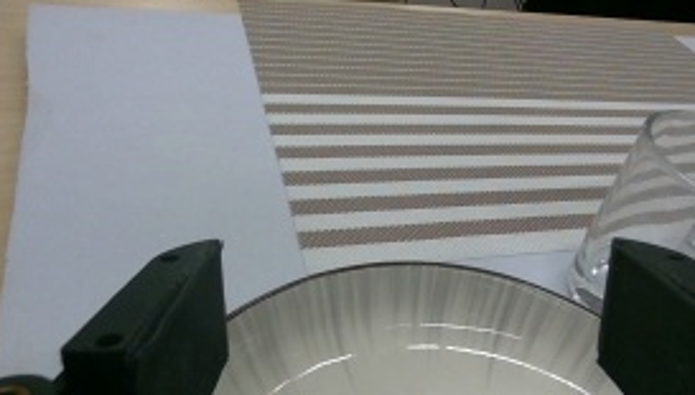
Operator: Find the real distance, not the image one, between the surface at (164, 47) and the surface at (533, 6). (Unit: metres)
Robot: 1.619
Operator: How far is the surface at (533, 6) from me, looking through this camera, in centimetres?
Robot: 174.5
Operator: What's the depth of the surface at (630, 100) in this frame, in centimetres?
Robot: 43.9
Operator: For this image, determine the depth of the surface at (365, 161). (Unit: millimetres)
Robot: 312
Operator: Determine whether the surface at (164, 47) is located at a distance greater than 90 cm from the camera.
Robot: No.
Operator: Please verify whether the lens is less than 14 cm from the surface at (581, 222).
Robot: No.
